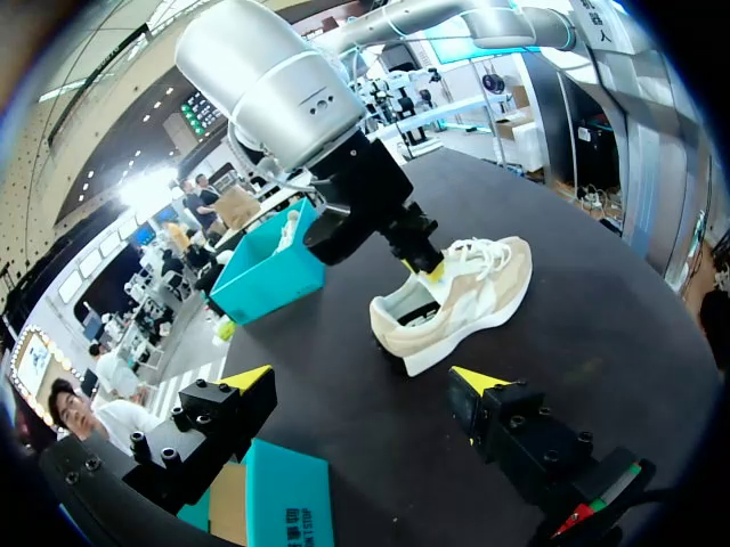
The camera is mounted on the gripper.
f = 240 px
What's the distance to the spot at pixel (x=387, y=413) from the camera position in metres? 0.30 m
From the camera, how far is the spot at pixel (x=197, y=161) in metres? 5.14 m
What's the camera depth reading for the shoe located at (x=456, y=308) in metres? 0.28 m
I need to know which of the spot at pixel (x=552, y=213) and the spot at pixel (x=160, y=304) is farther from the camera. the spot at pixel (x=160, y=304)
